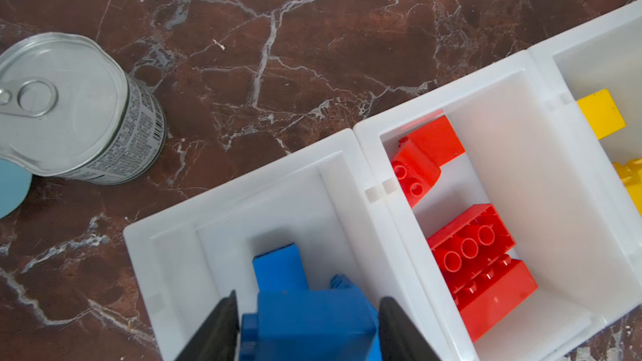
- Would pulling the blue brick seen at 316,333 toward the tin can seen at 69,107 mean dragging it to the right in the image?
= no
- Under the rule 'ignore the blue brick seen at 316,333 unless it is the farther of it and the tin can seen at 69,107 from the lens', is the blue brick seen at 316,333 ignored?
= yes
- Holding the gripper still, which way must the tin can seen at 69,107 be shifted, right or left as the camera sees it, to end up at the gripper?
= right
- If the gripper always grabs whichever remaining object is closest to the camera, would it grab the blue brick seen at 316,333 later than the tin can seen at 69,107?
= no
